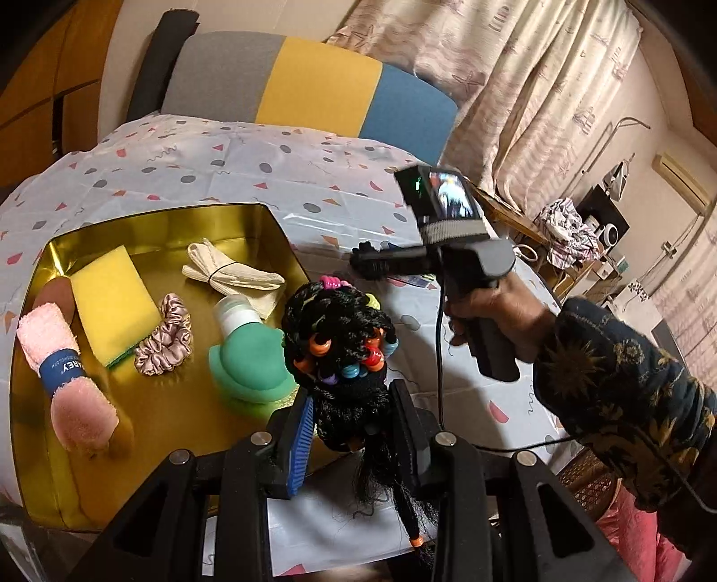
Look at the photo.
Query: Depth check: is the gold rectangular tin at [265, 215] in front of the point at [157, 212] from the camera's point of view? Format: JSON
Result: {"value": false}
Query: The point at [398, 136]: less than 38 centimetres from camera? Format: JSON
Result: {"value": false}
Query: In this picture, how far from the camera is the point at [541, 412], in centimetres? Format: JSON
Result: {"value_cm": 33.2}
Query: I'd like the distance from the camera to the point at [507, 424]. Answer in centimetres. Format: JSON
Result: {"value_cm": 29.3}
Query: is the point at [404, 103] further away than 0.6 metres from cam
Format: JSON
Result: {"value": true}
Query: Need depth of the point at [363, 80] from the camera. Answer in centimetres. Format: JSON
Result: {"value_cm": 73.1}
